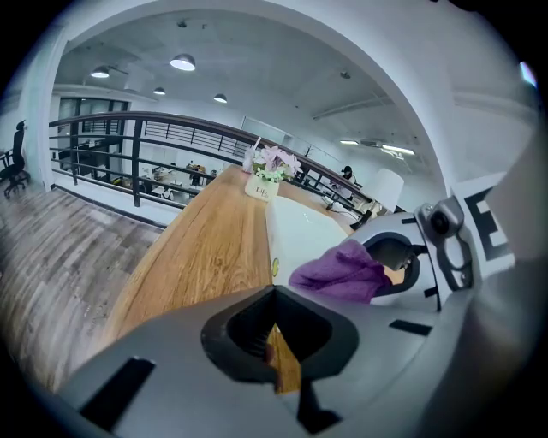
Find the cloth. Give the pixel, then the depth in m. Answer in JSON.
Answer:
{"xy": [338, 272], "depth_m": 0.096}

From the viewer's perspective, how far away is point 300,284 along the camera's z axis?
11.3 centimetres

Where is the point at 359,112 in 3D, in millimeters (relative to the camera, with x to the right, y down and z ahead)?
(2738, -3431, 2922)

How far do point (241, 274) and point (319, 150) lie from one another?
642.9cm

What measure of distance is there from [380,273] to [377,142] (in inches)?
222.28

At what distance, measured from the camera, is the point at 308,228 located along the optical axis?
293 millimetres

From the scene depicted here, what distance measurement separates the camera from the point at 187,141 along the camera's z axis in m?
3.910

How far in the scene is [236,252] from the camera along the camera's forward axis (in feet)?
0.749

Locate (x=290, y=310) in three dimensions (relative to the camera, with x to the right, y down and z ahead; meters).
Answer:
(0.013, 0.064, 0.081)

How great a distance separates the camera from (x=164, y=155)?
336.5 centimetres

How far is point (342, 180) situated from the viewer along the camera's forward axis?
110.6 centimetres

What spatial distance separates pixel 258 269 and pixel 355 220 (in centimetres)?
92.3

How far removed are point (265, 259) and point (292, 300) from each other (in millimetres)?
162

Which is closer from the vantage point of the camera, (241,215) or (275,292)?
(275,292)

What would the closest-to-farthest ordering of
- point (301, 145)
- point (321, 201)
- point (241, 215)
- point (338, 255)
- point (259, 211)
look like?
point (338, 255) → point (241, 215) → point (259, 211) → point (321, 201) → point (301, 145)

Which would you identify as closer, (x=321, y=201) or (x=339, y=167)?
(x=321, y=201)

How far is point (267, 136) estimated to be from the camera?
4.987 meters

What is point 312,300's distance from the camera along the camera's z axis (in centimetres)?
7.7
